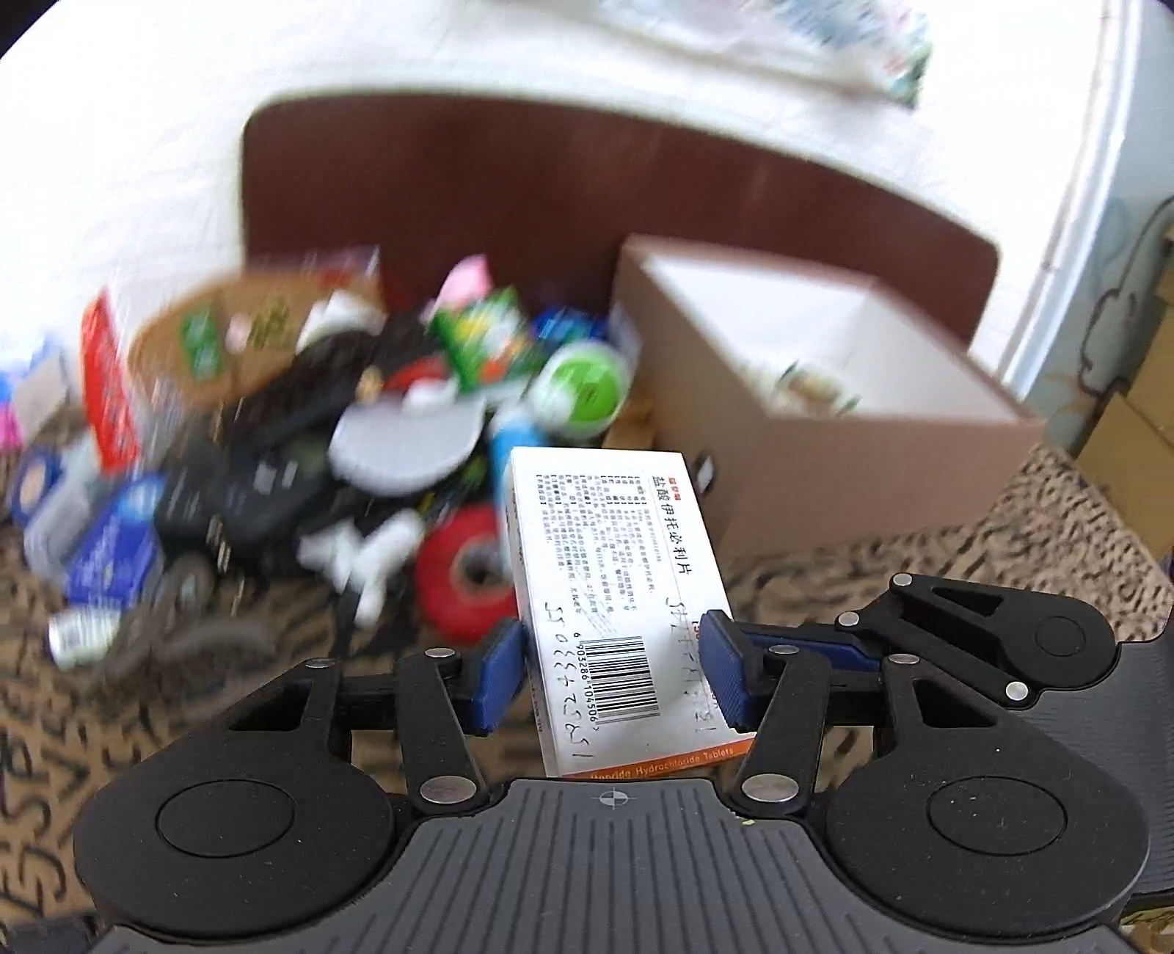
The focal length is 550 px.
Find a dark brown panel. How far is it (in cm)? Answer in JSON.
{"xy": [514, 184], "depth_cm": 39.4}
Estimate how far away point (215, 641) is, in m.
0.196
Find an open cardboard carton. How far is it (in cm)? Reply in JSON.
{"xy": [844, 470], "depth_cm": 30.6}
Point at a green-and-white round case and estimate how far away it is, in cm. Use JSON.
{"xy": [584, 382], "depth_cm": 36.6}
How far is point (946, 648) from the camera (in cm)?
14.0
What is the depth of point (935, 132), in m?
0.460
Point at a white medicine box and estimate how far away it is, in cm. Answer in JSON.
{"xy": [617, 558], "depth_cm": 16.1}
